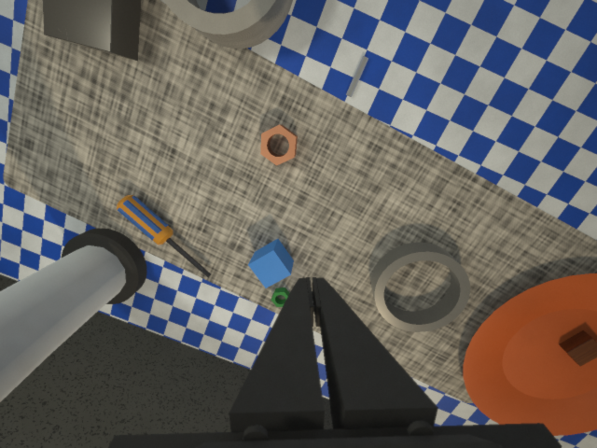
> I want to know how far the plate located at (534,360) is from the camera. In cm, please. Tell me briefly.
The camera is 34.6 centimetres from the plate located at (534,360).
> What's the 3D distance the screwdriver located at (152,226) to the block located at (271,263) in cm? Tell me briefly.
About 13.0 centimetres apart.
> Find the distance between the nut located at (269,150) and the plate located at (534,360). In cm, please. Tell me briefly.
I'd say 38.4 centimetres.
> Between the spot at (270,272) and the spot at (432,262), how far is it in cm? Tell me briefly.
approx 17.4 centimetres
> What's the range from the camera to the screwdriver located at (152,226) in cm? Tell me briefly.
The camera is 30.9 centimetres from the screwdriver located at (152,226).
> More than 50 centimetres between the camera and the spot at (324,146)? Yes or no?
no
